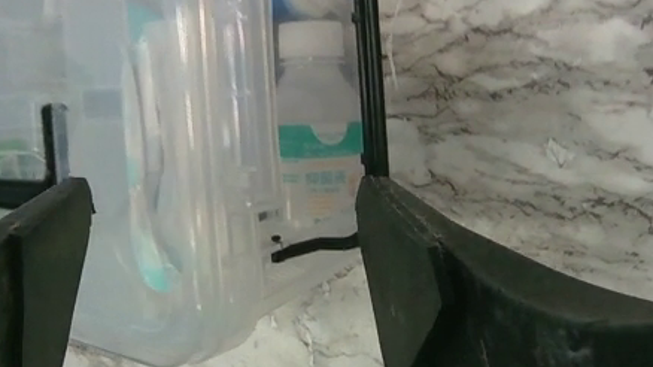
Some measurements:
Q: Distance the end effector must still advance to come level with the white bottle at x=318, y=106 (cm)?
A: Estimated 8.0 cm.
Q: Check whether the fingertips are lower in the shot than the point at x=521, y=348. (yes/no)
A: No.
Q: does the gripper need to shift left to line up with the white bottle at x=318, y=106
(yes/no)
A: no
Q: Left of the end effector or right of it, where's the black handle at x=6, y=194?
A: Confirmed: left.
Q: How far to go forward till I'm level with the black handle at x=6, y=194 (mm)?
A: 45 mm from the fingertips.
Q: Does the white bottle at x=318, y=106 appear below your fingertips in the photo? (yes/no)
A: No.
